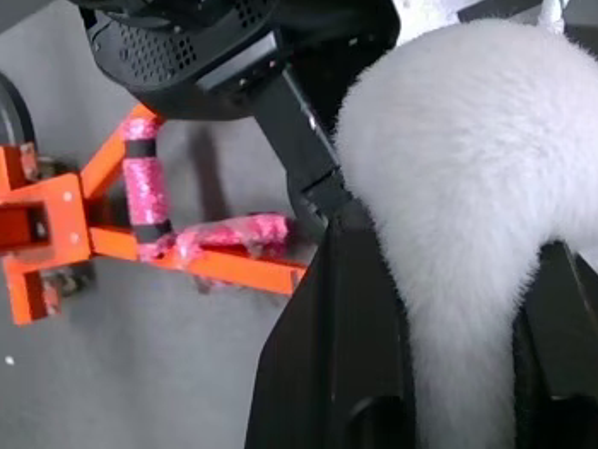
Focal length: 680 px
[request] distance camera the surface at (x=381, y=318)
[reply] Approx. 67 millimetres.
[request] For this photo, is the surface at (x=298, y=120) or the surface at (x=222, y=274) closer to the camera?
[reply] The surface at (x=298, y=120).
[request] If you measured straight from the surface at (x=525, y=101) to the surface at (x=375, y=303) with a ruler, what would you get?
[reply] Approx. 27 millimetres.
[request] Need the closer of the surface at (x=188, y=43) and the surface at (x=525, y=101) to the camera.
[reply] The surface at (x=525, y=101).
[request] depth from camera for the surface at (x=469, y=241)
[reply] Approx. 68 millimetres.
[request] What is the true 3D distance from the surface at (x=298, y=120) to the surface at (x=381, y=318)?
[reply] Approx. 152 millimetres.
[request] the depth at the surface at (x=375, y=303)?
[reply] Approx. 69 millimetres.
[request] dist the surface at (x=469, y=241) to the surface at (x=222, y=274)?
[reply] Approx. 868 millimetres.
